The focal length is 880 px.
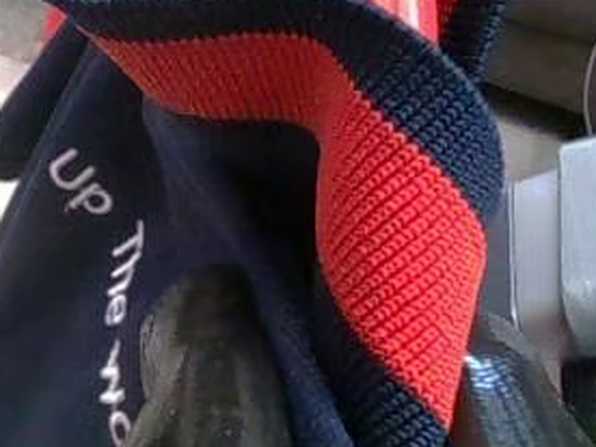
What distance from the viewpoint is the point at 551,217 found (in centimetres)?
15.9

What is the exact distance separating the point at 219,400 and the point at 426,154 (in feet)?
0.077

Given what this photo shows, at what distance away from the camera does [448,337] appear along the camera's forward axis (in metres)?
0.065

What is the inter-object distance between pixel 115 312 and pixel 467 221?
0.327 ft

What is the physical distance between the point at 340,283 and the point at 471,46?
1.09 inches

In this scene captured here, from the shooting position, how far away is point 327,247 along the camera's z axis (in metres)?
0.067

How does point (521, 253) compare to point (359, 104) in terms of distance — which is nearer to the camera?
point (359, 104)

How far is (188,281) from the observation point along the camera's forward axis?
8.3 cm

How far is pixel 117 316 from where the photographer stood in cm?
15.2

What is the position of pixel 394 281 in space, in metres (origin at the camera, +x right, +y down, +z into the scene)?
(0.007, 0.004, 0.063)

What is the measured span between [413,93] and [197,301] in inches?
1.10

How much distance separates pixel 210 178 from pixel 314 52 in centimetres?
2.3

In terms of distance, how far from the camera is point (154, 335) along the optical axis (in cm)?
8.1

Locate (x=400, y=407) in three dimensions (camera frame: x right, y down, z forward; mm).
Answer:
(7, 13, 65)

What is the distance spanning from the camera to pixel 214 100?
7.7cm

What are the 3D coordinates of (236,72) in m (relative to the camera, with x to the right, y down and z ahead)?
(-0.005, -0.012, 0.072)

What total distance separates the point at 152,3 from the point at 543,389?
0.139 ft

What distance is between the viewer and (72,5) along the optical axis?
71 mm

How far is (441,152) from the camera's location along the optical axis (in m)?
0.063
